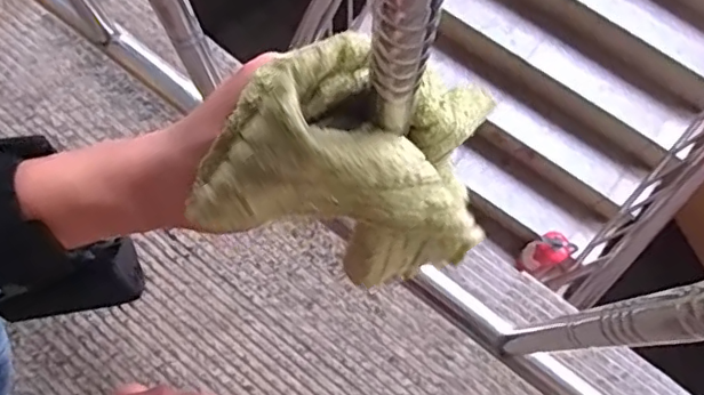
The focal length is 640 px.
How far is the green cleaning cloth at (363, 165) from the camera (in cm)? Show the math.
Edges: (214, 140), (484, 236)
Physical span ≈ 12.1 cm
Span in the image = sqrt((484 - 214)^2 + (236 - 140)^2) = 287 px
Depth = focal length * physical span / span in the image = 640 * 12.1 / 287 = 27.0 cm
